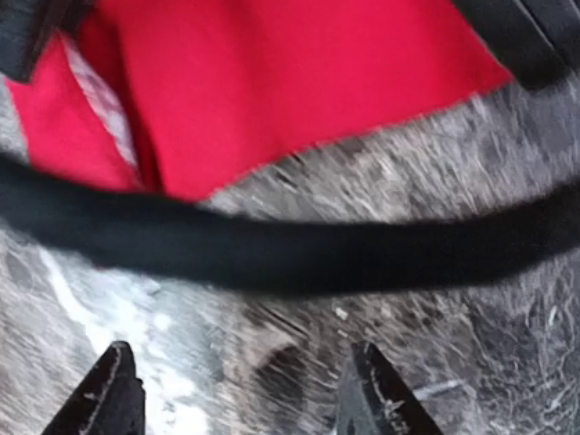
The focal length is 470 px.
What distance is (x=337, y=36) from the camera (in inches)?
4.73

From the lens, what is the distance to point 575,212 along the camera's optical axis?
0.13 metres

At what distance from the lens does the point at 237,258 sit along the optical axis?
0.13 m

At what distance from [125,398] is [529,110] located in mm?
134

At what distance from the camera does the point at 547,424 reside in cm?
13.8

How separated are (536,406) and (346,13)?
13.7 centimetres

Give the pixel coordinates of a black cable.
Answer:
(267, 244)

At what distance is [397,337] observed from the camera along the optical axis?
0.14 meters

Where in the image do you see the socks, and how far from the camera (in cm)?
(280, 36), 12.0 cm

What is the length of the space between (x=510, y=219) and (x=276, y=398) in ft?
0.29

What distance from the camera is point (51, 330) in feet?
0.43

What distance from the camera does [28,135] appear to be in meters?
0.11

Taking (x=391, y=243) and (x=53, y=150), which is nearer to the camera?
(x=53, y=150)

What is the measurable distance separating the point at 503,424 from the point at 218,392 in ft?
0.31

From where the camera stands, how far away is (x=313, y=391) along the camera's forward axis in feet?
0.44

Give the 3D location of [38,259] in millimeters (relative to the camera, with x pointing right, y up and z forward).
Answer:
(-77, -14, 131)

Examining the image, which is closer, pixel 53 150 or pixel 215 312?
pixel 53 150

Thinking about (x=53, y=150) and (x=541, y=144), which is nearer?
(x=53, y=150)

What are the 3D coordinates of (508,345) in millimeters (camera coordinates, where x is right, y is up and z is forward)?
(69, -40, 136)
